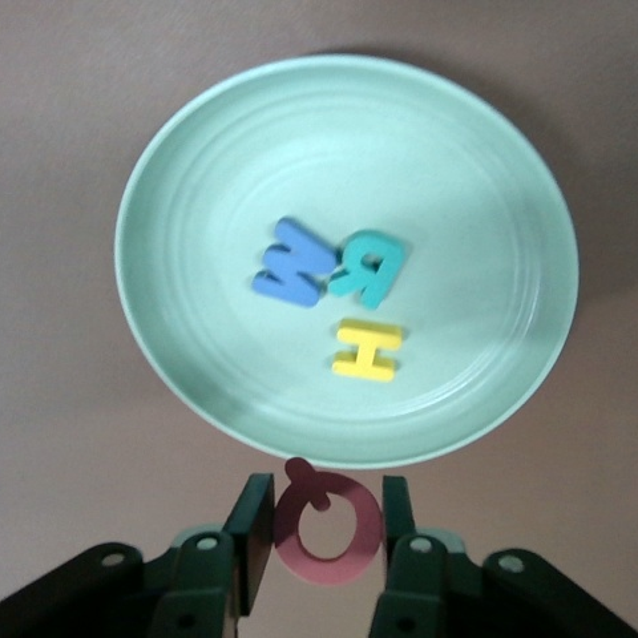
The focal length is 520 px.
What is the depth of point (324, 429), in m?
0.284
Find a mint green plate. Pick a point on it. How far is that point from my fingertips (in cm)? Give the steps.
Where the fingertips would meet: pixel (326, 519), depth ≈ 16.4 cm
Mint green plate: pixel (197, 160), depth ≈ 21.3 cm
Ahead = object depth − fingertip depth = 21.3 − 16.4 = 4.9 cm
Right of the fingertips ≈ -5.7 cm
Down from the fingertips ≈ -13.0 cm
Total distance = √(ahead² + right² + down²) = √(4.9² + (-5.7)² + (-13.0)²) = 15.0 cm
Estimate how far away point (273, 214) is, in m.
0.229
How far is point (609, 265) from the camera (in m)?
0.235
